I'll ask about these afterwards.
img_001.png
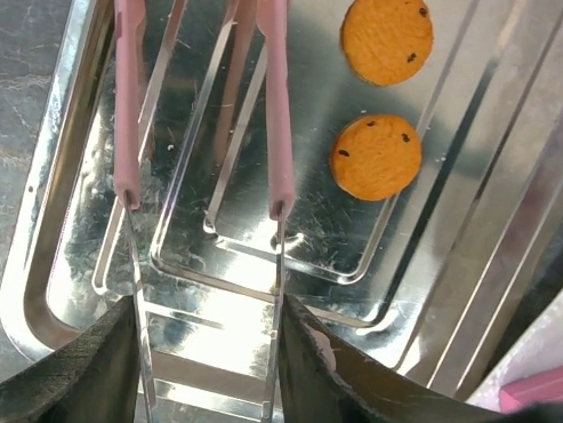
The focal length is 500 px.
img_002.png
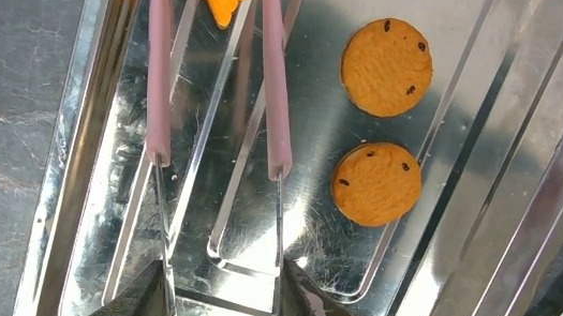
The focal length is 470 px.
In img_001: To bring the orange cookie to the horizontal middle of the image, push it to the left.
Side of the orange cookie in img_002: right.
